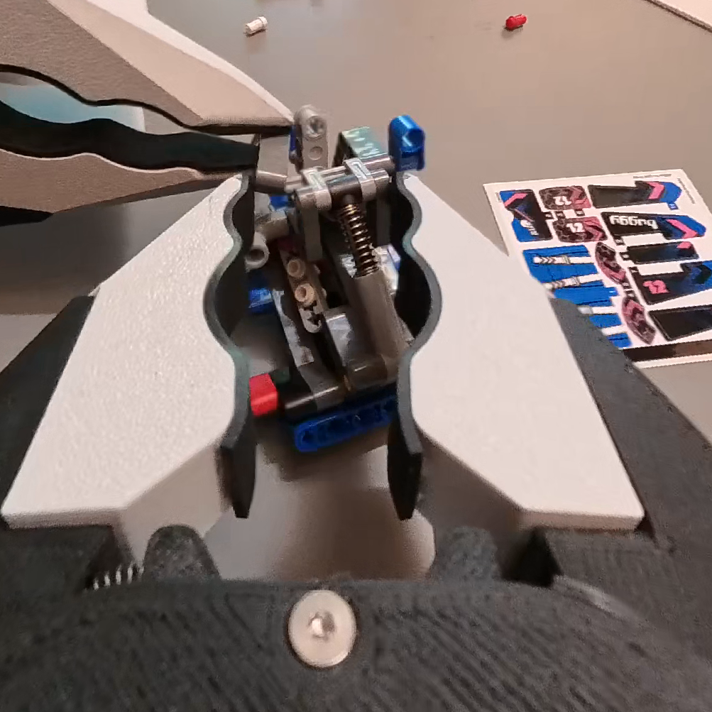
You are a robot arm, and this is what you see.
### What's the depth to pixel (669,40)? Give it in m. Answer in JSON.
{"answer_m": 0.265}

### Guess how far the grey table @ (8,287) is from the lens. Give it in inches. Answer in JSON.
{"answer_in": 7.2}

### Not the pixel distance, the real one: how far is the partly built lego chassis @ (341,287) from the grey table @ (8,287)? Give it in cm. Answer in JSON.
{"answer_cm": 11.6}

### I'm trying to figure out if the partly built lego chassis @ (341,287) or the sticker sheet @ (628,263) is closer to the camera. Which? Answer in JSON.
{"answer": "partly built lego chassis"}

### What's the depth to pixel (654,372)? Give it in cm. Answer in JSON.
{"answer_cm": 19.5}

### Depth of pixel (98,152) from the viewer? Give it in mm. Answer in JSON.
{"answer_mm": 134}

